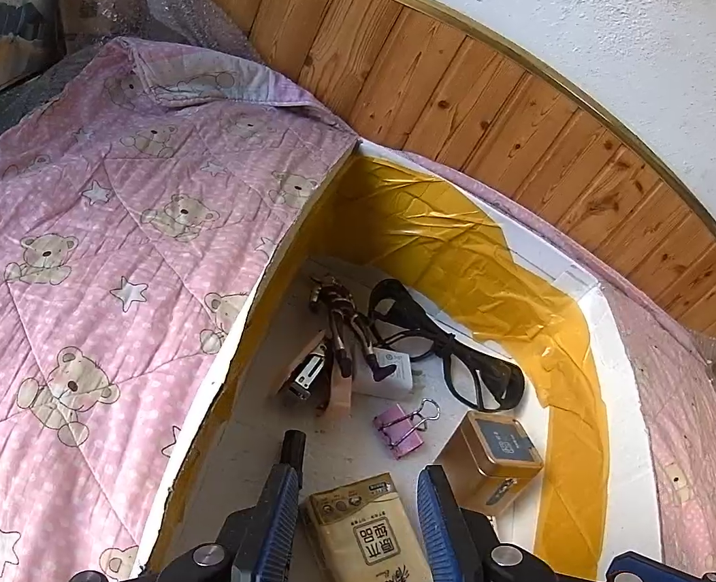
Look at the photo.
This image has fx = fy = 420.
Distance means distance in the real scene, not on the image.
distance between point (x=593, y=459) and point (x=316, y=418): 19 cm.
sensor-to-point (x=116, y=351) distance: 23 cm.
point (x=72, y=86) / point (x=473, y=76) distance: 51 cm.
